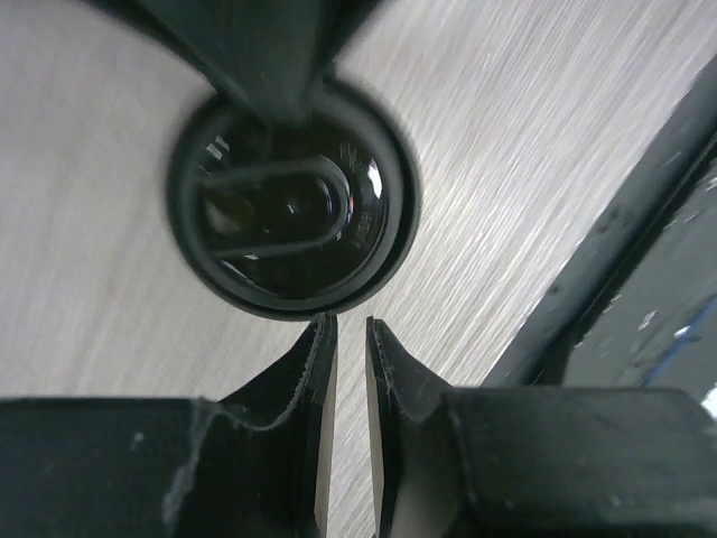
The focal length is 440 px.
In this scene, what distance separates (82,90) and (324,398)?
0.213 m

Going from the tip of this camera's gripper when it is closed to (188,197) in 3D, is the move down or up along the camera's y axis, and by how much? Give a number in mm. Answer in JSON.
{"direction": "up", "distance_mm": 41}

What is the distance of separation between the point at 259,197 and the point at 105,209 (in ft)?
0.467

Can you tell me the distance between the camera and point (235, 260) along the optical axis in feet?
0.468

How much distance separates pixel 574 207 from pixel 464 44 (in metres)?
0.112

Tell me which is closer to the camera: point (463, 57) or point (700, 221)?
point (463, 57)

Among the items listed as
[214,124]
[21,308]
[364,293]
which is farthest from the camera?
[21,308]

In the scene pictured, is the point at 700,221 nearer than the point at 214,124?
No

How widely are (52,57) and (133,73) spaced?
3.8 cm

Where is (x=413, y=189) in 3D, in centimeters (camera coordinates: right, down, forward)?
(1.9, -2.8, 15.1)

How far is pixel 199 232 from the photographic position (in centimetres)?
13.8

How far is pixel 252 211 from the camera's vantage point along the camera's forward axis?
139 millimetres

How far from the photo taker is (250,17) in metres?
0.086

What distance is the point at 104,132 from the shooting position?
0.731ft

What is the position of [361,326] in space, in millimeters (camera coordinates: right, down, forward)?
(1, 34, 268)

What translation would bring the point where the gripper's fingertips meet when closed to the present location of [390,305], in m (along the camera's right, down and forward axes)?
(0.022, 0.002, 0.116)

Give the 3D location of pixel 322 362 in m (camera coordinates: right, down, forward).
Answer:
(-0.009, 0.021, 0.101)

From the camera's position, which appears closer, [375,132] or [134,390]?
[375,132]

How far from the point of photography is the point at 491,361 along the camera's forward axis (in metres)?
0.283

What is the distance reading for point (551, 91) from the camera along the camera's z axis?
235 mm

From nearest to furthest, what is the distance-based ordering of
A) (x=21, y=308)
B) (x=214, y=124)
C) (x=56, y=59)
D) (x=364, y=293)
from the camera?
(x=214, y=124) → (x=364, y=293) → (x=56, y=59) → (x=21, y=308)

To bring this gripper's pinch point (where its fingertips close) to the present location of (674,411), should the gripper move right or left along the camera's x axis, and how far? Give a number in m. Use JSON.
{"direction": "right", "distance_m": 0.028}

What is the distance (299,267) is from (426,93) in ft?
0.446

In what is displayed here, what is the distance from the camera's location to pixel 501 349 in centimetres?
28.1

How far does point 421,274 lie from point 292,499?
0.672 feet

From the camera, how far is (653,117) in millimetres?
244

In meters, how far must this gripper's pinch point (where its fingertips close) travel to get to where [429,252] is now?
0.120
